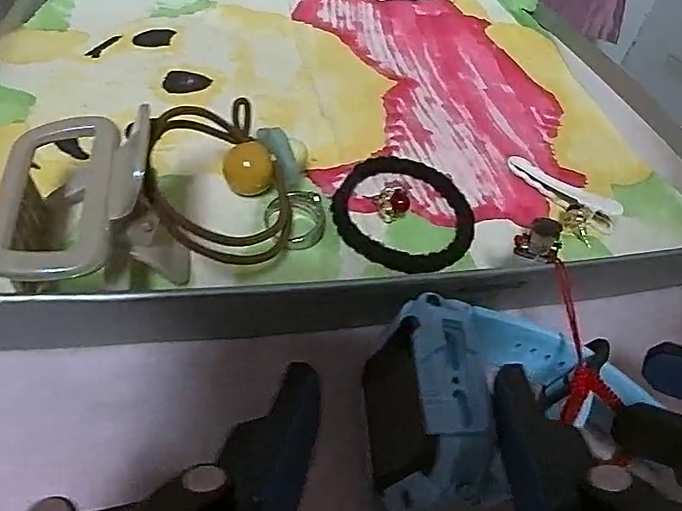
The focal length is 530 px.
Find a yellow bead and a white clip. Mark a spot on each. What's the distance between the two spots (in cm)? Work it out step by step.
Yellow bead: pixel (246, 168), depth ≈ 16.9 cm
White clip: pixel (553, 186), depth ≈ 23.3 cm
Offset across the image ≈ 11.9 cm
Depth offset = 23.3 - 16.9 = 6.4 cm
Total distance = sqrt(offset across the image^2 + depth offset^2) = sqrt(11.9^2 + 6.4^2) = 13.5 cm
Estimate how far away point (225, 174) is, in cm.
17.1
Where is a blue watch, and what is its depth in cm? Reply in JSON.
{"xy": [423, 419], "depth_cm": 10.9}
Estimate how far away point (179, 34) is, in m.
0.24
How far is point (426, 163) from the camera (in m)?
0.22
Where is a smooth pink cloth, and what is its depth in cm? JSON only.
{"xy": [26, 419], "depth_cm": 10.8}
